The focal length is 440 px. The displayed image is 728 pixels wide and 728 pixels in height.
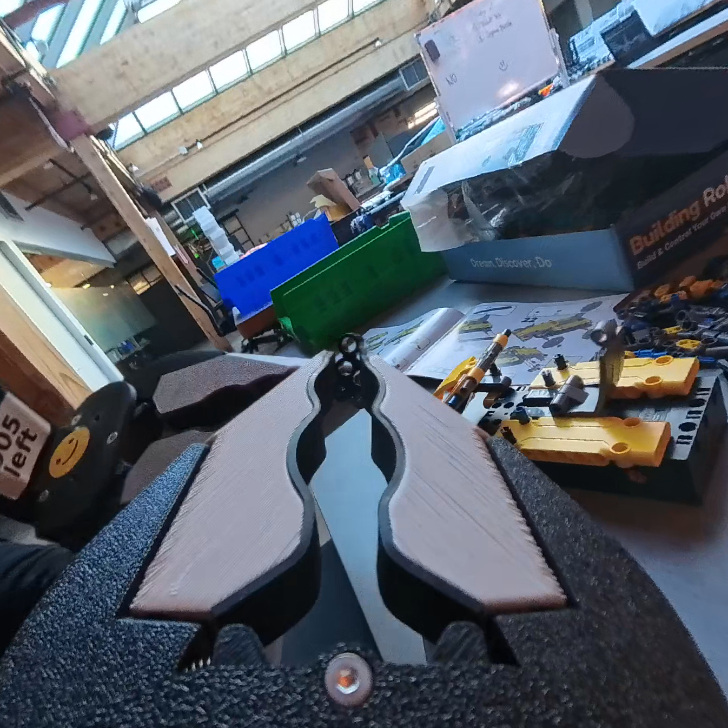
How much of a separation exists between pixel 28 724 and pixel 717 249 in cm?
45.1

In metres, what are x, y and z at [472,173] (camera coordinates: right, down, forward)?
(0.100, -0.173, 0.427)

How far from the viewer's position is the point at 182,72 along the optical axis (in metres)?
4.741

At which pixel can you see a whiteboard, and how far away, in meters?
(491, 51), 3.033 meters

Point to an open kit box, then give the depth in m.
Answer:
(621, 197), 0.424 m

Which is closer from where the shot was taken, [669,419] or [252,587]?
[252,587]

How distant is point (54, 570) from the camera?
283mm

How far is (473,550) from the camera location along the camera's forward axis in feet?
0.229

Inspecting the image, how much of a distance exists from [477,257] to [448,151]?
0.402ft

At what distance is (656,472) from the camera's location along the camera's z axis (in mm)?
175

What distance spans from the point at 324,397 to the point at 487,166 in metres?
0.359

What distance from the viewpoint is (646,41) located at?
12.814 feet

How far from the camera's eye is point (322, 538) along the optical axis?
27.8cm

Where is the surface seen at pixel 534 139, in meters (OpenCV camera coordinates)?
(0.128, -0.167, 0.352)

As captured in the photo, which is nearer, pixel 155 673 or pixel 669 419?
pixel 155 673

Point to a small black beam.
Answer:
(348,359)

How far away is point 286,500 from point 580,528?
52 mm

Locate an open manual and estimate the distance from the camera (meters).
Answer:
(480, 331), 0.413 meters

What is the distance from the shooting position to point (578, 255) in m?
0.384

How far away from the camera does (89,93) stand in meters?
4.558
